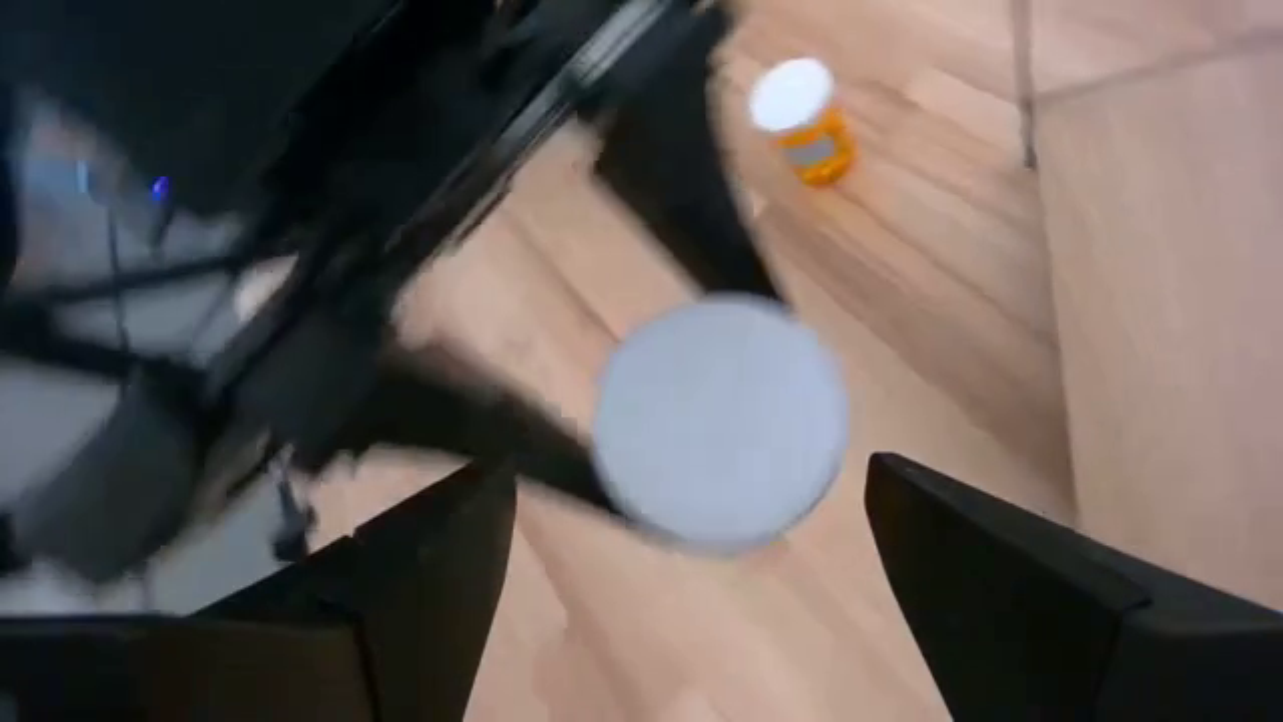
Along its longest axis, the orange medicine bottle at (794, 113) measures 7.3 cm.
The width of the orange medicine bottle at (794, 113) is 3.9 cm.
From where the picture was taken, the white cap at (718, 424) is about 11.3 cm away.
To grasp the white cap at (718, 424), the gripper must open about 4.5 cm.
